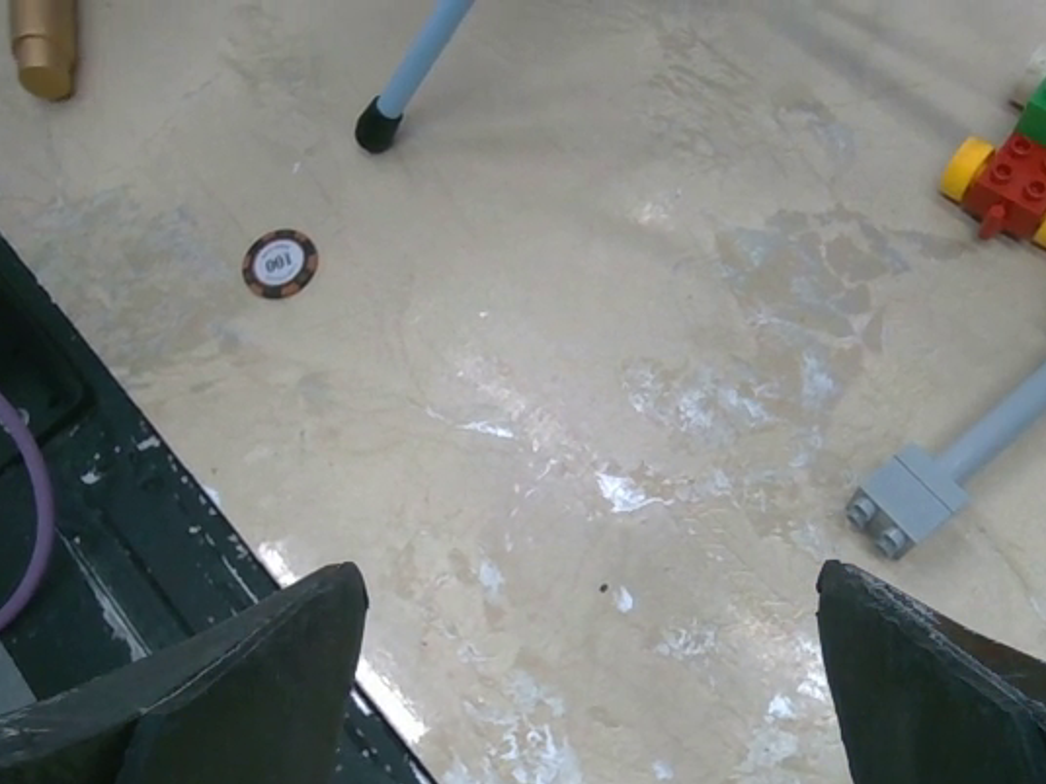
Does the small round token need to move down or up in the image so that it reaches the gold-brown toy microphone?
Up
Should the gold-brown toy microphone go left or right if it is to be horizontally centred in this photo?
Right
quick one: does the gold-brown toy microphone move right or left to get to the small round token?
Right
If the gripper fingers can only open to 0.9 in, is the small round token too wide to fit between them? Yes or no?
Yes
